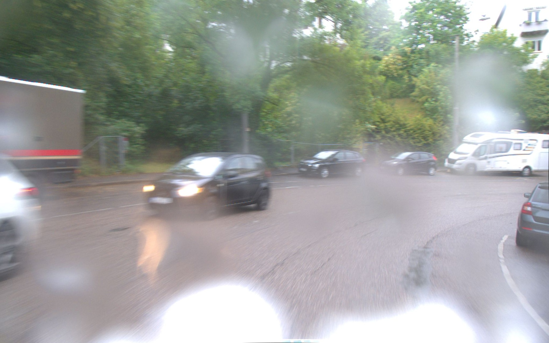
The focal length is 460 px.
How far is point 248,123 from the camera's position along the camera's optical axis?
2612cm

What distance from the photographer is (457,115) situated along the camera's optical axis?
34398 mm

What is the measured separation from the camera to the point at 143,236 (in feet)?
27.8

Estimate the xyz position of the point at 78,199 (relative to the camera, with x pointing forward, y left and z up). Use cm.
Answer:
(1298, 565, -84)

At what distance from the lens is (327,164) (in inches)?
997

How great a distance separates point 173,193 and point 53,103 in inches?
179

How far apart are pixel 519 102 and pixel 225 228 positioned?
119 feet

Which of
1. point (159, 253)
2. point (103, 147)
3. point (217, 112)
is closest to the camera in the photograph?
point (159, 253)

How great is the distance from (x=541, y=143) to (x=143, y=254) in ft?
103

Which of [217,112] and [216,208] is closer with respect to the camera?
[216,208]

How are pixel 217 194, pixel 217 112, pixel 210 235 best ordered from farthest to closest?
pixel 217 112 > pixel 217 194 > pixel 210 235

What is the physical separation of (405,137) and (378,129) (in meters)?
2.48

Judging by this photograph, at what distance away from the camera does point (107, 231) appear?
8804 mm

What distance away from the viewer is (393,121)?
3348 centimetres

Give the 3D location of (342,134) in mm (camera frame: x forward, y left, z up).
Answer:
(32032, -4423, 2248)

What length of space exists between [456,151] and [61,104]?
86.0ft

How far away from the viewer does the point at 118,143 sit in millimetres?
21090

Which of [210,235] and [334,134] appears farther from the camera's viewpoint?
[334,134]

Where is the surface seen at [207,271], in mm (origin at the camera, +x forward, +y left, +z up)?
(6143, 951, -1298)

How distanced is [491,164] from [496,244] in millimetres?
22774

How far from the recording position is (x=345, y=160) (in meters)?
25.9

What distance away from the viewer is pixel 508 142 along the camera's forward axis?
101 ft

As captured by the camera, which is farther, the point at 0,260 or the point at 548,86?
the point at 548,86
